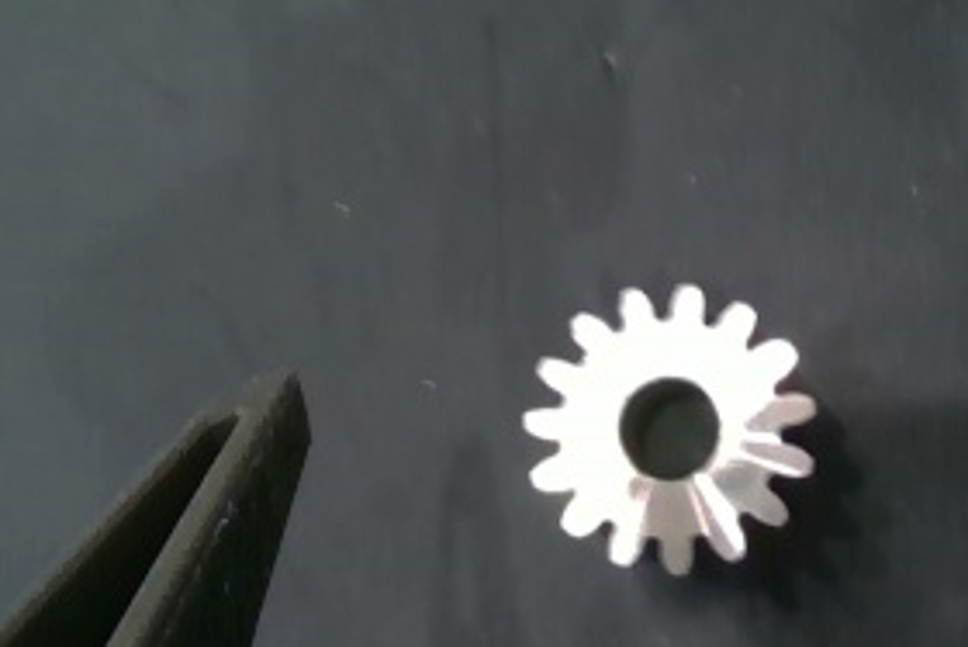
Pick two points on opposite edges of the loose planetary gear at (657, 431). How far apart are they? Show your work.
Actual size: about 3.9 cm
Opposite edges: (553, 443), (814, 414)
Apparent size = sqrt((814 - 553)^2 + (443 - 414)^2) = 263 px
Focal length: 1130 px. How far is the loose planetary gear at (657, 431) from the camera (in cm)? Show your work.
Distance from the camera = focal length * actual size / apparent size = 1130 * 3.9 / 263 = 16.8 cm
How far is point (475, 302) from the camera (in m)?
0.194
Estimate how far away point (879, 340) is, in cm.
18.7
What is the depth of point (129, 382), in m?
0.201
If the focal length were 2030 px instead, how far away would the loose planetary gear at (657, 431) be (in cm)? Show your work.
Distance from the camera = focal length * actual size / apparent size = 2030 * 3.9 / 263 = 30.1 cm
